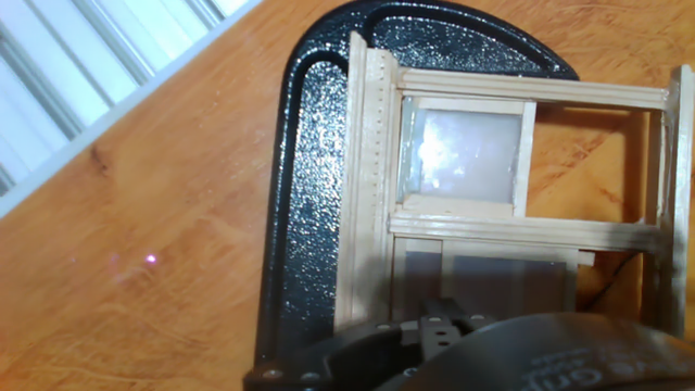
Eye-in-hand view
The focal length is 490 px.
The 3D distance between the surface at column 190, row 325 and the surface at column 357, row 277 comes to 3.6 inches.
In terms of distance to the camera, between the surface at column 357, row 277 and the surface at column 539, row 187 the larger belongs to the surface at column 539, row 187.
The surface at column 3, row 301 and the surface at column 17, row 193 sit about 2.1 inches from each other.
The 3D distance between the surface at column 539, row 187 and the surface at column 480, row 247 comes to 2.2 inches.
